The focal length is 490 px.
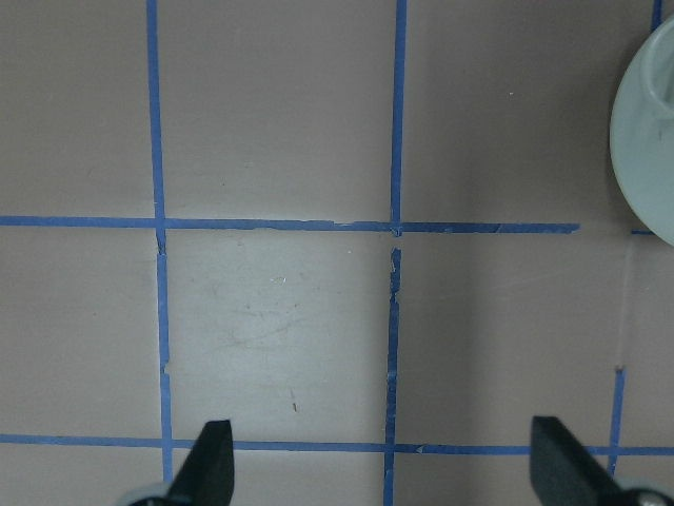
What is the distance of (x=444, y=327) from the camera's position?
507 millimetres

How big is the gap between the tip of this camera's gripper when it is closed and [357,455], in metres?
0.402

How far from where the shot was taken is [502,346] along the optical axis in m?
0.509

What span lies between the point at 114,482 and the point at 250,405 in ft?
0.588

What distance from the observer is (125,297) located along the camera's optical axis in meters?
0.508

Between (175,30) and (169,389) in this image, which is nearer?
(175,30)

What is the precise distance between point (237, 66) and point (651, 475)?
61.2cm

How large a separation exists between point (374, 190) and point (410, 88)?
0.342 feet

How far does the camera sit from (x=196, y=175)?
1.604 feet

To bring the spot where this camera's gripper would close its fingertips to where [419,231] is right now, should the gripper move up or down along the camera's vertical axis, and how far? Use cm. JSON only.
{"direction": "up", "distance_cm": 7.9}

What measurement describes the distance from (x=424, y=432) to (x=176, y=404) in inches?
10.58

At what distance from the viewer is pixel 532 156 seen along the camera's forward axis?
481 mm

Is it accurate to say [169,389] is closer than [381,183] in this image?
No

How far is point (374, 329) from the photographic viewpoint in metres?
0.508

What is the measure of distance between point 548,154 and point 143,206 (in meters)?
0.408

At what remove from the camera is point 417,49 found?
1.538 ft

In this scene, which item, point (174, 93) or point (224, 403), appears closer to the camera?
point (174, 93)

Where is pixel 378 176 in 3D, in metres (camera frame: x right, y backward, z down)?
(0.037, -0.487, -0.075)

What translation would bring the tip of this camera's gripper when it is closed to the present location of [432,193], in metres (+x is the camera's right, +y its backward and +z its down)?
(0.079, -0.328, -0.117)

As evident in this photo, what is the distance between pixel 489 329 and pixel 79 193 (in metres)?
0.442

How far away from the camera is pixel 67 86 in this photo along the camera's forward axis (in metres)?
0.478

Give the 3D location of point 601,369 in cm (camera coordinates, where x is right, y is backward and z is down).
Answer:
(27.3, -51.1, 12.3)

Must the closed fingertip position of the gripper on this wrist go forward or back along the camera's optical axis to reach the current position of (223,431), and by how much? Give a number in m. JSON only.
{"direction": "back", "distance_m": 0.021}

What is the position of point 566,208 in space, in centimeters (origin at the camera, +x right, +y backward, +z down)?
(22.5, -48.8, -4.4)

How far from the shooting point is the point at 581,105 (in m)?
0.474
